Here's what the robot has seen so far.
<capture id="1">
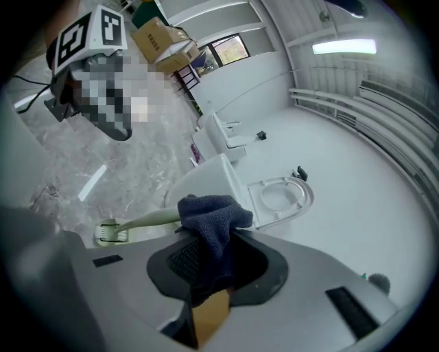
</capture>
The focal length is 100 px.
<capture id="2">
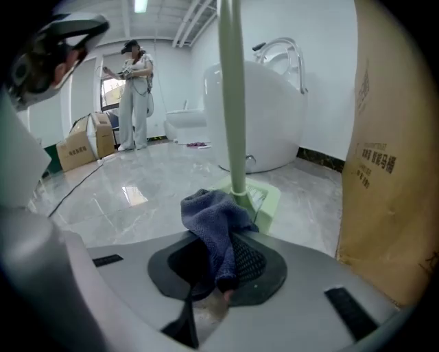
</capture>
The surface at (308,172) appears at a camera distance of 0.50 m.
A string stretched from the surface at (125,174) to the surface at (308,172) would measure 1.04 m.
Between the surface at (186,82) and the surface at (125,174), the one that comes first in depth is the surface at (125,174).
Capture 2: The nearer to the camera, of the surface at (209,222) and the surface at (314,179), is the surface at (209,222).
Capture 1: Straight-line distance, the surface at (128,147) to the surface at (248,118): 2.82 m.
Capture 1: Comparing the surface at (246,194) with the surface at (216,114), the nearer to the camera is the surface at (246,194).
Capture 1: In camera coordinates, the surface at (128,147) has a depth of 0.44 m.
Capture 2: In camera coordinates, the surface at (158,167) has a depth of 0.54 m.
